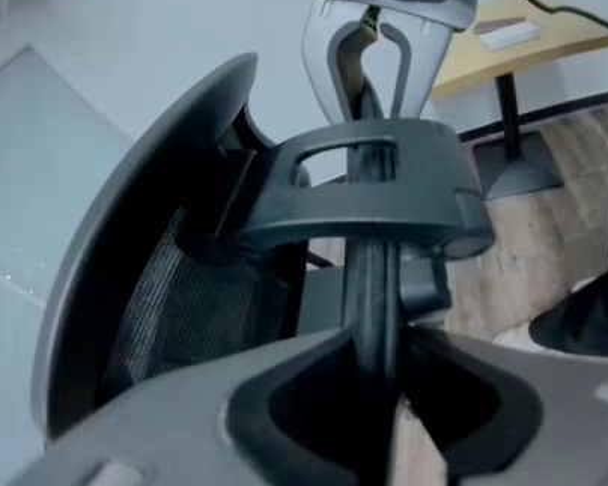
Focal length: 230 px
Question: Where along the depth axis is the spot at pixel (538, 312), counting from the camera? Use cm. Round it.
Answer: Roughly 60 cm.

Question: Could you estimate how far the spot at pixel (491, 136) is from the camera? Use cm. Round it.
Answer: Looks like 102 cm.

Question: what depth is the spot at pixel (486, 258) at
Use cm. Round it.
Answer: Approximately 84 cm.

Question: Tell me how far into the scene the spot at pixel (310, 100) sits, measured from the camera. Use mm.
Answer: I'd estimate 1178 mm.

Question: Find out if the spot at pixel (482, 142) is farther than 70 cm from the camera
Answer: Yes.

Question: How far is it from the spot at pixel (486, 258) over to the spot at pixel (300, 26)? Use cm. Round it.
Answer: I'd say 145 cm.

